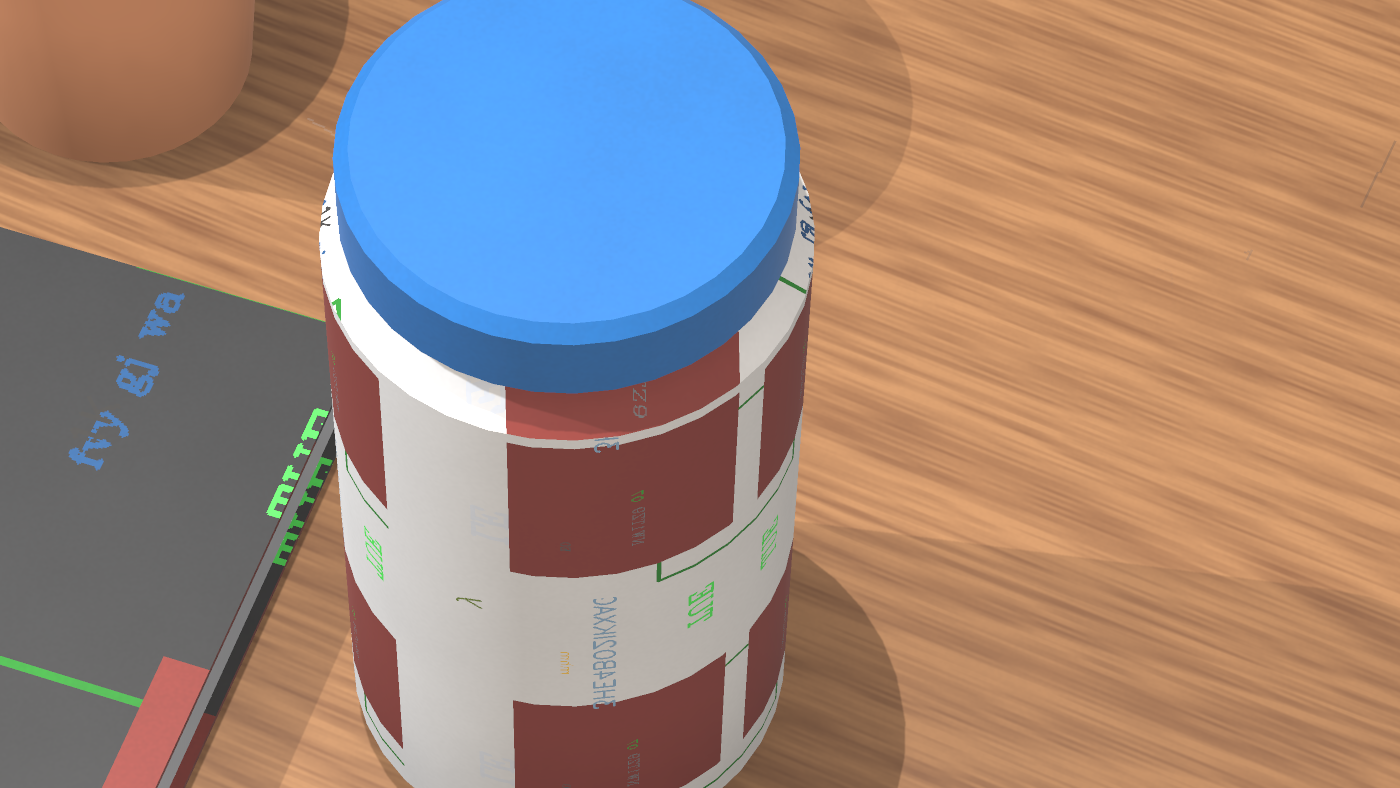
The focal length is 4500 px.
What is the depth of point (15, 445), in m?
0.705
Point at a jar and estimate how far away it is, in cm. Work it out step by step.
Pixel: (567, 391)
Endpoints: (332, 394), (803, 394)
Size in the image = 803 − 332 = 471 px
Real size ≈ 6.4 cm
Distance = focal length × real size / size in the image = 4500 × 6.4 / 471 = 61.1 cm
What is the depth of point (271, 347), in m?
0.717
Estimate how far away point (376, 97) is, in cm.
59.2
